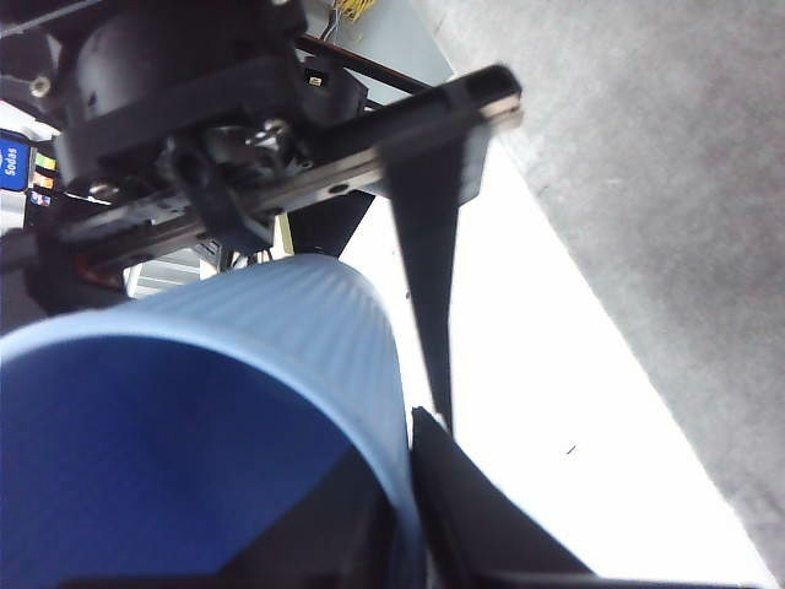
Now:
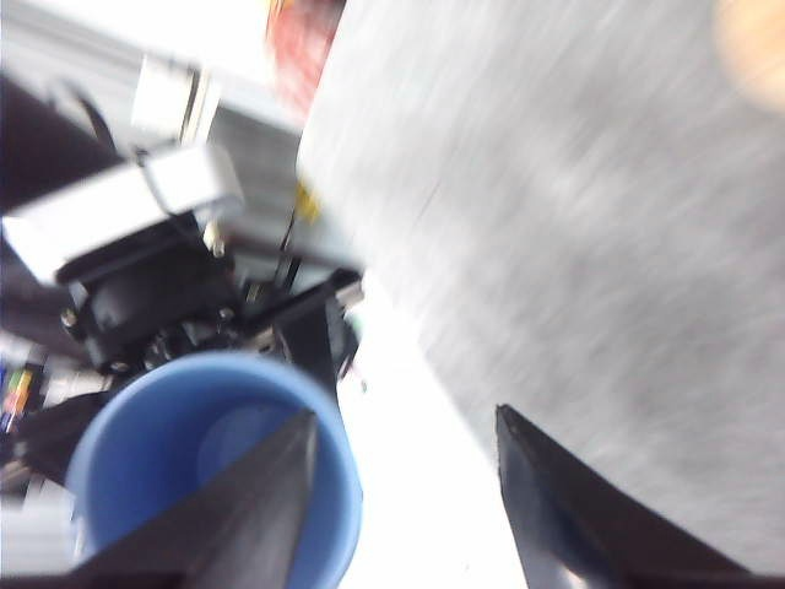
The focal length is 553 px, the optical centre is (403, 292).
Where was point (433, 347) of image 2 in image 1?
[550, 184]
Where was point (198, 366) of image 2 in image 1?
moved
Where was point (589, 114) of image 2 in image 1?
out of view
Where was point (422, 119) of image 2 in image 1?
out of view
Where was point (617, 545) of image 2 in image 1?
on the gripper
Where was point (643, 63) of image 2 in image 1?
out of view
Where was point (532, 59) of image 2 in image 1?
out of view
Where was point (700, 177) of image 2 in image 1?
out of view
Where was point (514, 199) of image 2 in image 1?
out of view
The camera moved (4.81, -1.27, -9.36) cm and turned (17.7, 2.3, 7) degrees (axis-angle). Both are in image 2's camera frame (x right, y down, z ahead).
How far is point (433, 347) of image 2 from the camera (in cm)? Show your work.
Match in image 1: (550, 184)
Lens distortion: small
Without the rotation = (550, 184) rotated by (-17.7, -2.3, -7) degrees = (521, 341)
Shift in x = 521 − 433 = 88 px
Pixels from centre = 521 − 403 = 118 px
Depth = (focal length × move right − pixels from centre × move ahead) / shift = (553 × 4.81 − 118 × (-9.36)) / 88 = (2659.93 − (-1104.48)) / 88 = 3764.41 / 88 = 42.8 cm
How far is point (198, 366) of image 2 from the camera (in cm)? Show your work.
Match in image 1: it moved, so can't triangulate
Estimated depth ≈ 14.4 cm
